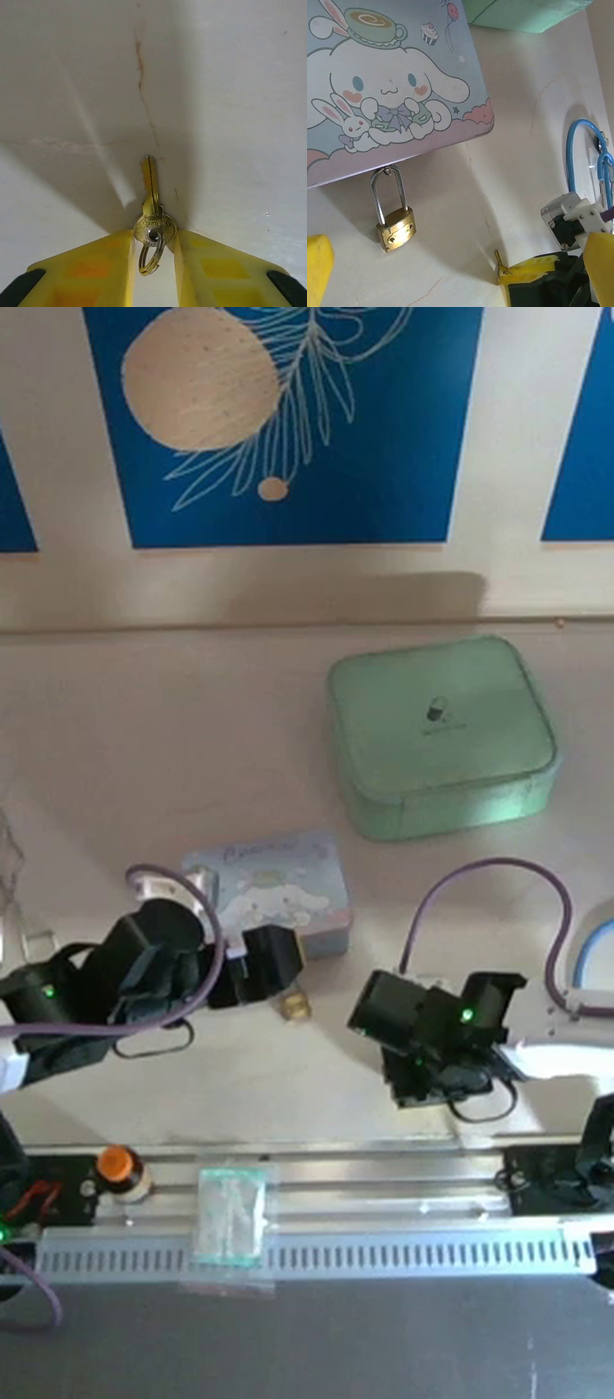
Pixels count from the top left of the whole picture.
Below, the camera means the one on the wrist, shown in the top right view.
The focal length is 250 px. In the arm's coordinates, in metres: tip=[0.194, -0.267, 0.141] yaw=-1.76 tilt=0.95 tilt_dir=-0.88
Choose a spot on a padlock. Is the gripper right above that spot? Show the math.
Padlock: at (396, 227)
Spot straight below the gripper: (346, 230)
Gap right in the picture ≈ 0.029 m
Gap up in the picture ≈ 0.003 m
Picture right, in the arm's axes = (cos(yaw), sin(yaw)) = (cos(-1.76), sin(-1.76)) = (-0.188, -0.982)
Picture up, in the arm's axes = (-sin(yaw), cos(yaw)) = (0.982, -0.188)
Move = gap right × picture right + gap up × picture up = 0.029 × (-0.188, -0.982) + 0.003 × (0.982, -0.188) = (-0.003, -0.029) m
Target = tip + move = (0.194, -0.267) + (-0.003, -0.029) = (0.191, -0.296) m
Length of the move = √((-0.003)² + (-0.029)²) = 0.029 m
Lined up (within 0.02 m)? 0.029 ≥ 0.02, so no
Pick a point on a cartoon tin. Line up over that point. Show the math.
Cartoon tin: at (364, 96)
Spot straight below the gripper: (346, 230)
Gap right in the picture ≈ -0.021 m (measured in the arm's xy plane; from this camera angle, the point appears right of the landing spot)
Gap up in the picture ≈ 0.074 m
Picture right, in the arm's axes = (cos(yaw), sin(yaw)) = (cos(-1.76), sin(-1.76)) = (-0.188, -0.982)
Picture up, in the arm's axes = (-sin(yaw), cos(yaw)) = (0.982, -0.188)
Move = gap right × picture right + gap up × picture up = -0.021 × (-0.188, -0.982) + 0.074 × (0.982, -0.188) = (0.077, 0.007) m
Target = tip + move = (0.194, -0.267) + (0.077, 0.007) = (0.271, -0.260) m
Length of the move = √(0.077² + 0.007²) = 0.077 m
Already lined up (within 0.02 m)? 0.077 ≥ 0.02, so no
